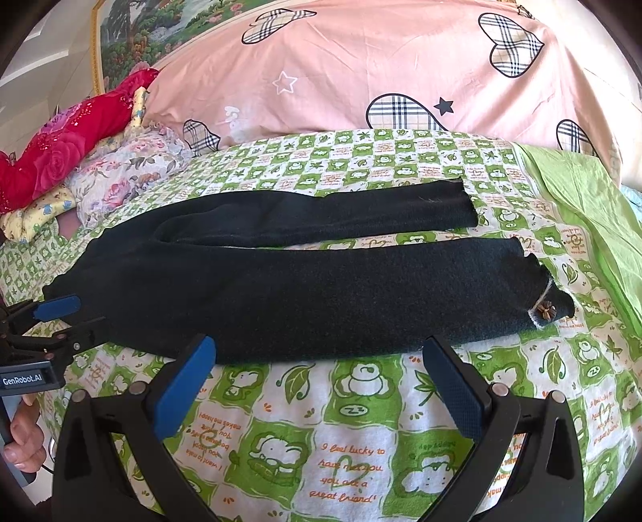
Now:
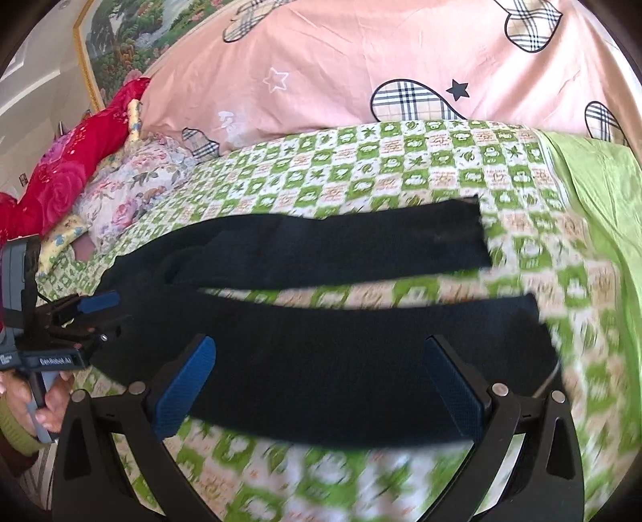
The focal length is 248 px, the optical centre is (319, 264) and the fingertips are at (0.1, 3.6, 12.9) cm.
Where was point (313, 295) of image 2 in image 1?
[321, 246]
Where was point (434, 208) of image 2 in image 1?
[425, 185]
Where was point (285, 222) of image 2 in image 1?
[288, 196]
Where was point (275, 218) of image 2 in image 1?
[279, 193]
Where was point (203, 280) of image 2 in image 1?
[205, 237]
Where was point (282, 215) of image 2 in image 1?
[285, 192]
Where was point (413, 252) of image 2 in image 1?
[410, 212]
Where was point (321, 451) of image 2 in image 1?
[351, 361]
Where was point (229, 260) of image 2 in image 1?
[234, 222]
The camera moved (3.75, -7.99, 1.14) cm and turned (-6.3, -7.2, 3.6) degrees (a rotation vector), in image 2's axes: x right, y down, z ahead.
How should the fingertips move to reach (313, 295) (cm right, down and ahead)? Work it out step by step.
Same point in image 1: (321, 246)
Lens distortion: small
With the camera's turn undone = (321, 246) rotated by (6.3, 7.2, -3.6) degrees = (351, 217)
Shift in y = 217 - 295 = -78 px
Pixels from centre = 217 - 264 = -47 px
Depth = (focal length · move down - pixels from centre · move ahead) / shift = (248 · (-7.99) - (-47) · 1.14) / (-78) = (-1981.52 - (-53.58)) / (-78) = -1927.94 / (-78) = 24.7 cm
Right of the camera = (x - centre x) · depth / focal length = (313 - 319) · 24.7 / 248 = -0.6 cm
Down from the camera = (y - centre y) · depth / focal length = (295 - 264) · 24.7 / 248 = 3.1 cm
From the fingertips = (right, down, depth) - fingertips = (-0.6, 3.1, 24.7) - (0.1, 3.6, 12.9) = (-0.7, -0.5, 11.8) cm
Between the fingers? no
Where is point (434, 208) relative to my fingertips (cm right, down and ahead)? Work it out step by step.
Same point in image 1: (425, 185)
Lens distortion: too large to triangulate
Depth by eye ≈ 24.8 cm
Right of the camera ≈ 12.8 cm
Down from the camera ≈ -6.2 cm
From the fingertips = (right, down, depth) - fingertips = (12.8, -6.2, 24.8) - (0.1, 3.6, 12.9) = (12.7, -9.8, 11.9) cm
Between the fingers? no
